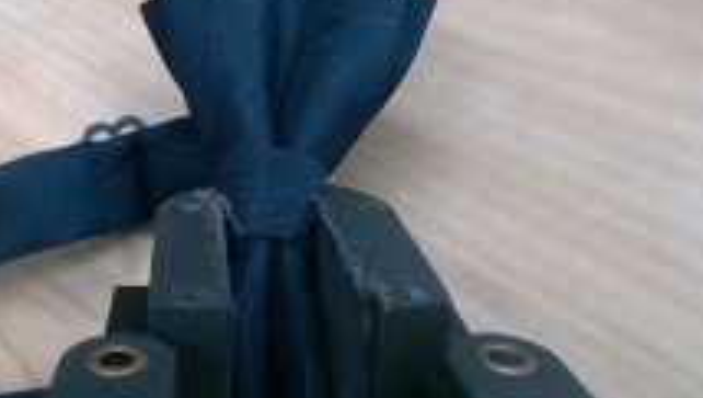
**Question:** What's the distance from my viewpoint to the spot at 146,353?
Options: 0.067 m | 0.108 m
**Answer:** 0.067 m

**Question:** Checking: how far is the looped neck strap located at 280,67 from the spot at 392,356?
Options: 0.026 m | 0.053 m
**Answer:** 0.053 m

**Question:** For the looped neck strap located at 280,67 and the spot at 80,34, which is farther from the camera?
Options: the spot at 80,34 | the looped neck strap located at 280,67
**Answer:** the spot at 80,34

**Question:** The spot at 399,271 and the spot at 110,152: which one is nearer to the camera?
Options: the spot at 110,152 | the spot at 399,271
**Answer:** the spot at 399,271

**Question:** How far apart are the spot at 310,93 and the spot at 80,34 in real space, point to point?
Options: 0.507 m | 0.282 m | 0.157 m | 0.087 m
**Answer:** 0.087 m

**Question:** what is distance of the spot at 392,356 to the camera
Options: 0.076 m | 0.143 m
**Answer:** 0.076 m

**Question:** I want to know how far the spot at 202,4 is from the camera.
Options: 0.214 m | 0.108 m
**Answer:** 0.108 m

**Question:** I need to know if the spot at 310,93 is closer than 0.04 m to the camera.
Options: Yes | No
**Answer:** No

